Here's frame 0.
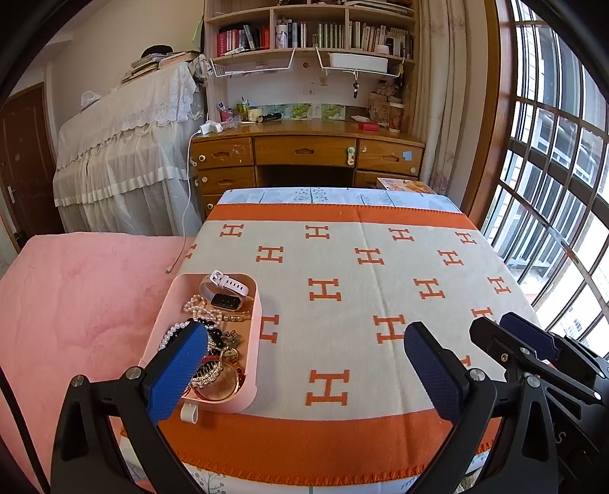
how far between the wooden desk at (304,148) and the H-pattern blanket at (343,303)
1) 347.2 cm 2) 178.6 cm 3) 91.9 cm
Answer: 3)
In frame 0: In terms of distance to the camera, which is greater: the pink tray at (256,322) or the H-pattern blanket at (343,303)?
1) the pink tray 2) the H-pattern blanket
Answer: 2)
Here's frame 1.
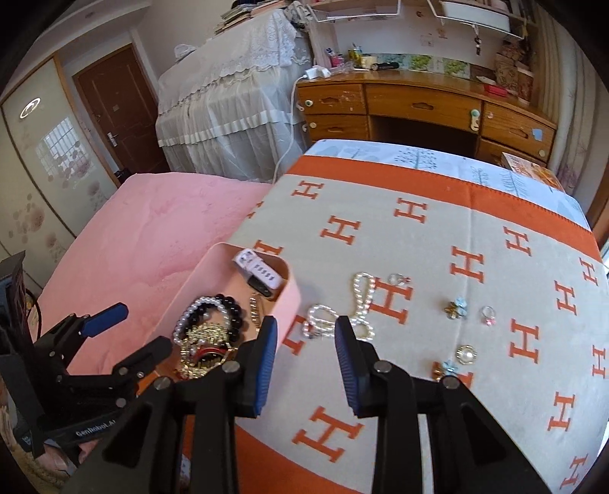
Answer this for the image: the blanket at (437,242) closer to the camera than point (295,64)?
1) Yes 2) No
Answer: 1)
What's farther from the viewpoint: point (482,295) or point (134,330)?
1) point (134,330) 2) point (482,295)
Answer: 1)
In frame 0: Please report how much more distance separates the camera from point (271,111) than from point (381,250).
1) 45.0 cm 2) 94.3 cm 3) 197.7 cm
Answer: 2)
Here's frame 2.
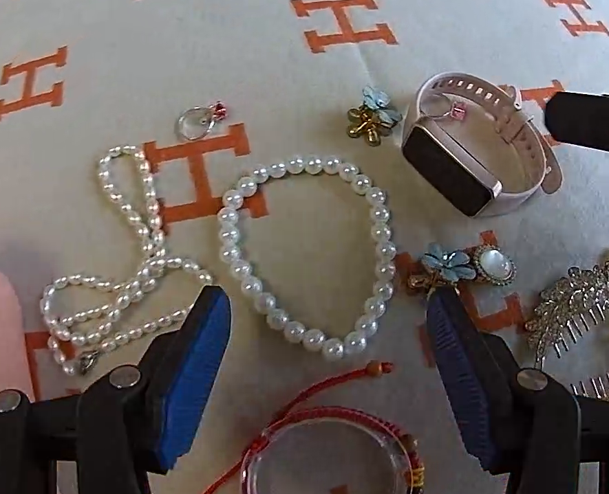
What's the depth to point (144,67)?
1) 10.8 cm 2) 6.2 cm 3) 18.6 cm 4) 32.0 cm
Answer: 3)
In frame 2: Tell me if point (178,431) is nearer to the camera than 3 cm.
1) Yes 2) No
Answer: 2)
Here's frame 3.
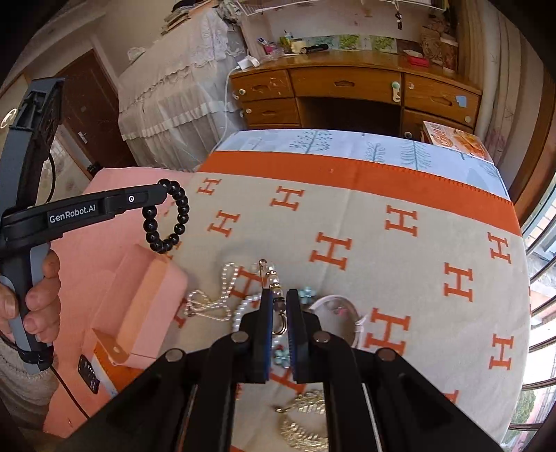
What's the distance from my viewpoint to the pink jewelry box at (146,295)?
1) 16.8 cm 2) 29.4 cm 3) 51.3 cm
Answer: 2)
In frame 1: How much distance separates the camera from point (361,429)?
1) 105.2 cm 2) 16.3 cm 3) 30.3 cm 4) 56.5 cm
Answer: 2)
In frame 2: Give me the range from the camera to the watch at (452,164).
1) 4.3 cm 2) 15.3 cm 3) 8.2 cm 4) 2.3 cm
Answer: 2)
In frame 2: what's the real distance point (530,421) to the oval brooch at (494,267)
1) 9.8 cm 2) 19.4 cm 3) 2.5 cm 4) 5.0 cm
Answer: 1)
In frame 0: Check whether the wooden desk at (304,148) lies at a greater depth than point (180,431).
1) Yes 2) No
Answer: 1)
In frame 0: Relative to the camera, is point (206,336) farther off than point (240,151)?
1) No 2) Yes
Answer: 1)
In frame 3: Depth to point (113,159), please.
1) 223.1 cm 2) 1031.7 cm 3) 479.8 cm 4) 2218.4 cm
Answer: 1)
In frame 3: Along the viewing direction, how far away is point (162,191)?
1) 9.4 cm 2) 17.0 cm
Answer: 2)
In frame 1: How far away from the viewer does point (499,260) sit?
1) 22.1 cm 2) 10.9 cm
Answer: 1)
